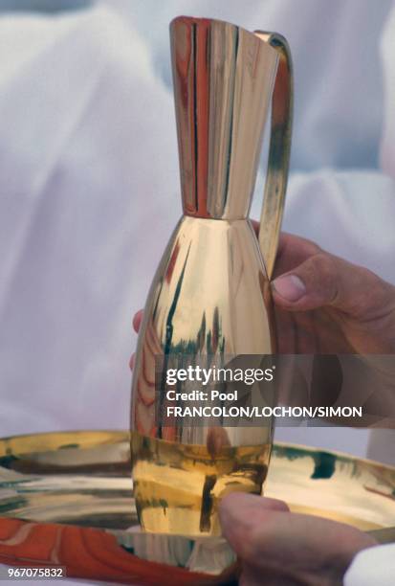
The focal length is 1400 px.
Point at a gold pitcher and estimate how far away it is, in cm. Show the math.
Pixel: (211, 269)
Opposite edges: (181, 533), (238, 28)
Size in the image = sqrt((238 - 181)^2 + (533 - 28)^2) = 508 px
True size: about 24.2 cm
Distance = focal length * true size / size in the image = 1400 * 24.2 / 508 = 66.7 cm
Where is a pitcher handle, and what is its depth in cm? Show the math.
Pixel: (277, 151)
Opposite edges: (270, 278), (283, 38)
Size in the image = sqrt((283 - 270)^2 + (278 - 38)^2) = 240 px
True size: about 12.6 cm
Distance = focal length * true size / size in the image = 1400 * 12.6 / 240 = 73.5 cm
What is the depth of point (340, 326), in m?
0.898
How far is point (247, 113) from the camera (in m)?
0.658
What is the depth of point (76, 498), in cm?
74.2
